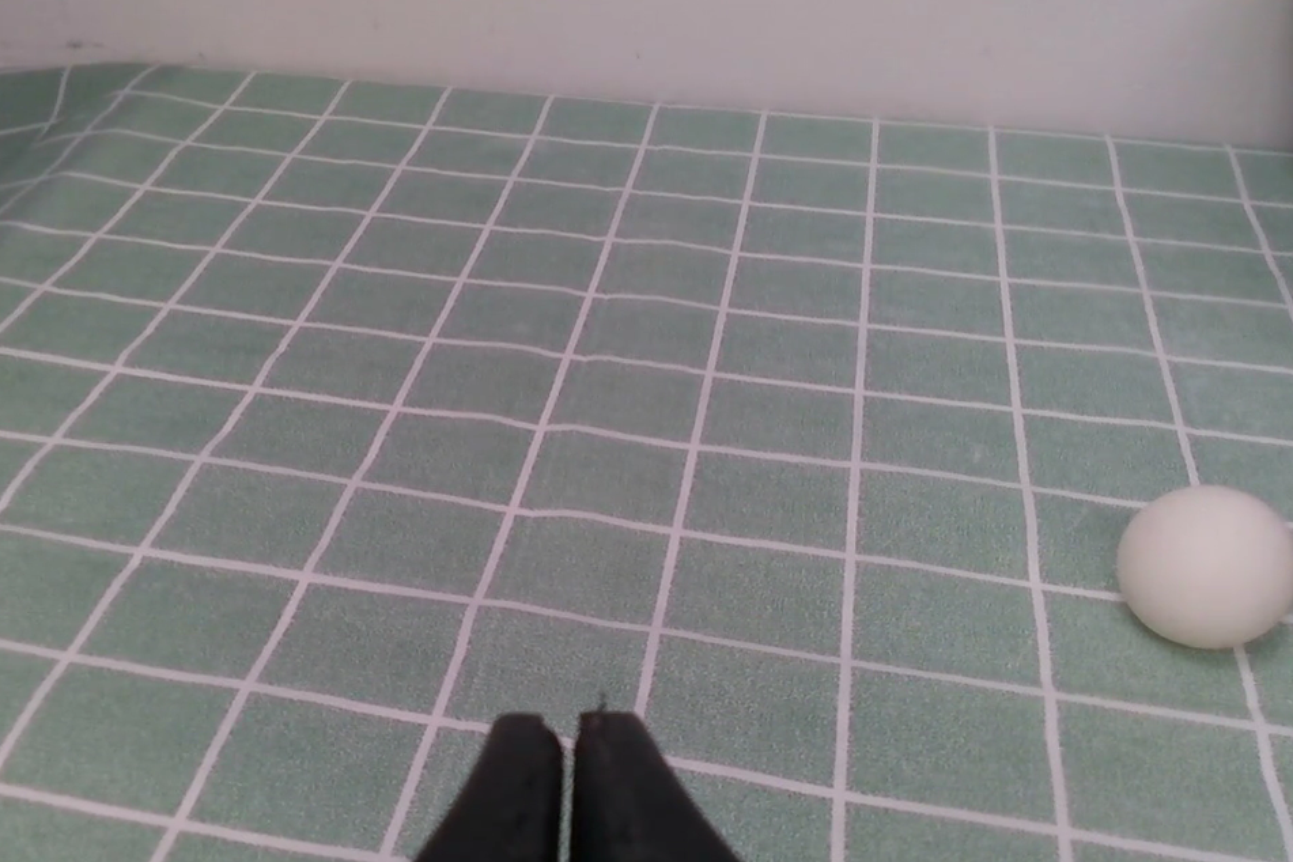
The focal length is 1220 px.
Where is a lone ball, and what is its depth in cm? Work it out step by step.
Position in the image: (1209, 566)
Edge pixels: (1208, 486), (1208, 649)
Size in pixels = 649 - 486 = 163 px
True size ≈ 3.8 cm
Distance = focal length · true size / size in pixels = 1220 · 3.8 / 163 = 28.4 cm
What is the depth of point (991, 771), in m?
0.270
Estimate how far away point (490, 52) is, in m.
0.517
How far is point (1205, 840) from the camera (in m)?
0.258
